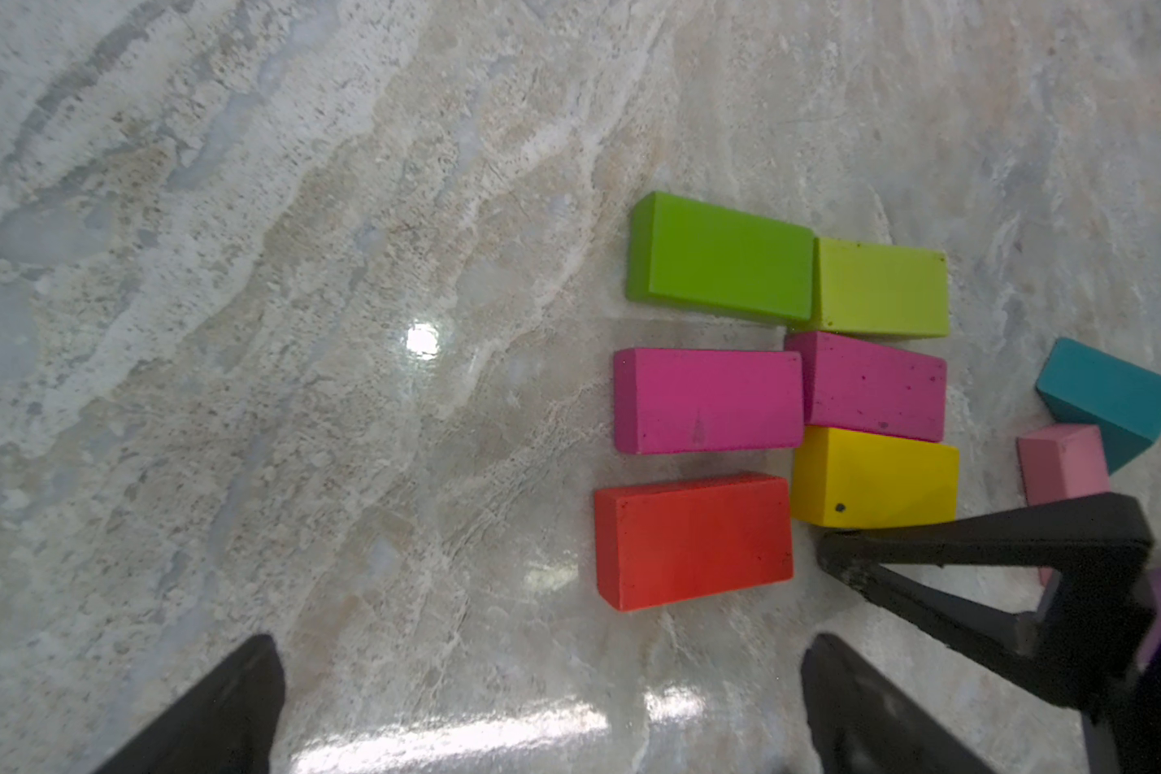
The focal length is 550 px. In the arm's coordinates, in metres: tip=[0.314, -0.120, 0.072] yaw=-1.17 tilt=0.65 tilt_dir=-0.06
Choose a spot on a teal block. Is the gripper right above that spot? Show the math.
Teal block: at (1097, 389)
Spot straight below the gripper: (476, 563)
Gap right in the image ≈ 0.259 m
Gap up in the image ≈ 0.048 m
Image right, in the arm's axes = (cos(yaw), sin(yaw)) = (cos(-1.17), sin(-1.17)) = (0.390, -0.921)
Image up, in the arm's axes = (-sin(yaw), cos(yaw)) = (0.921, 0.390)
Move = gap right × image right + gap up × image up = 0.259 × (0.390, -0.921) + 0.048 × (0.921, 0.390) = (0.145, -0.220) m
New position = tip + move = (0.314, -0.120) + (0.145, -0.220) = (0.459, -0.340) m
Length of the move = √(0.145² + (-0.220)²) = 0.263 m
Lined up (within 0.02 m)? 0.263 ≥ 0.02, so no
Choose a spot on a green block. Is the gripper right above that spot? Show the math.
Green block: at (723, 261)
Spot straight below the gripper: (476, 563)
Gap right in the image ≈ 0.072 m
Gap up in the image ≈ 0.082 m
Image right, in the arm's axes = (cos(yaw), sin(yaw)) = (cos(-1.17), sin(-1.17)) = (0.390, -0.921)
Image up, in the arm's axes = (-sin(yaw), cos(yaw)) = (0.921, 0.390)
Move = gap right × image right + gap up × image up = 0.072 × (0.390, -0.921) + 0.082 × (0.921, 0.390) = (0.104, -0.034) m
New position = tip + move = (0.314, -0.120) + (0.104, -0.034) = (0.418, -0.154) m
Length of the move = √(0.104² + (-0.034)²) = 0.109 m
Lined up (within 0.02 m)? 0.109 ≥ 0.02, so no
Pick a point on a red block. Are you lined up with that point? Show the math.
Red block: at (690, 538)
Spot straight below the gripper: (476, 563)
Gap right in the image ≈ 0.060 m
Gap up in the image ≈ 0.005 m
Image right, in the arm's axes = (cos(yaw), sin(yaw)) = (cos(-1.17), sin(-1.17)) = (0.390, -0.921)
Image up, in the arm's axes = (-sin(yaw), cos(yaw)) = (0.921, 0.390)
Move = gap right × image right + gap up × image up = 0.060 × (0.390, -0.921) + 0.005 × (0.921, 0.390) = (0.028, -0.053) m
New position = tip + move = (0.314, -0.120) + (0.028, -0.053) = (0.342, -0.173) m
Length of the move = √(0.028² + (-0.053)²) = 0.060 m
Lined up (within 0.02 m)? 0.060 ≥ 0.02, so no
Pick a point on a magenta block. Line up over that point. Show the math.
Magenta block: at (869, 386)
Spot straight below the gripper: (476, 563)
Gap right in the image ≈ 0.131 m
Gap up in the image ≈ 0.047 m
Image right, in the arm's axes = (cos(yaw), sin(yaw)) = (cos(-1.17), sin(-1.17)) = (0.390, -0.921)
Image up, in the arm's axes = (-sin(yaw), cos(yaw)) = (0.921, 0.390)
Move = gap right × image right + gap up × image up = 0.131 × (0.390, -0.921) + 0.047 × (0.921, 0.390) = (0.094, -0.102) m
New position = tip + move = (0.314, -0.120) + (0.094, -0.102) = (0.408, -0.222) m
Length of the move = √(0.094² + (-0.102)²) = 0.139 m
Already lined up (within 0.02 m)? 0.139 ≥ 0.02, so no
